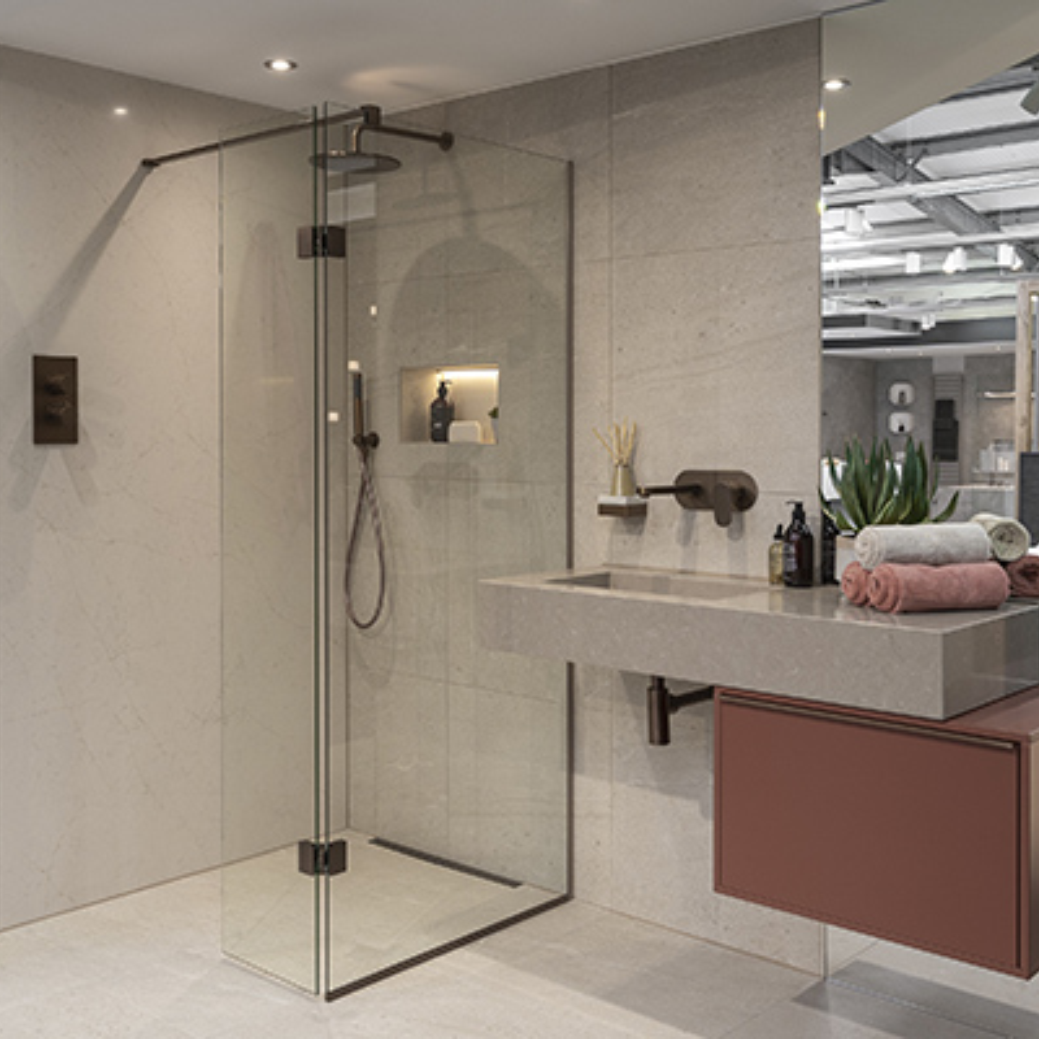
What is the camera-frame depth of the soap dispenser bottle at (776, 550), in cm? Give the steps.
Edge pixels: (777, 523), (774, 585)
True size parallel to the image plane: about 15.8 cm
Size in pixels = sqrt((777 - 774)^2 + (585 - 523)^2) = 62 px
Focal length: about 1260 px
Depth = focal length * true size / size in pixels = 1260 * 15.8 / 62 = 321.1 cm
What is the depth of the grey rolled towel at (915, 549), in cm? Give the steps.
Edge pixels: (853, 550), (991, 541)
True size parallel to the image plane: about 30.4 cm
Size in pixels = sqrt((991 - 853)^2 + (550 - 541)^2) = 138 px
Depth = focal length * true size / size in pixels = 1260 * 30.4 / 138 = 277.6 cm
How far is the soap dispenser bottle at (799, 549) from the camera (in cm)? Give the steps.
Edge pixels: (799, 500), (799, 588)
True size parallel to the image plane: about 21.8 cm
Size in pixels = 588 - 500 = 88 px
Depth = focal length * true size / size in pixels = 1260 * 21.8 / 88 = 312.1 cm
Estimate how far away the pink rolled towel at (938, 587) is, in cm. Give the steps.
Edge pixels: (867, 589), (1010, 586)
True size parallel to the image plane: about 30.3 cm
Size in pixels = sqrt((1010 - 867)^2 + (589 - 586)^2) = 143 px
Depth = focal length * true size / size in pixels = 1260 * 30.3 / 143 = 267.0 cm
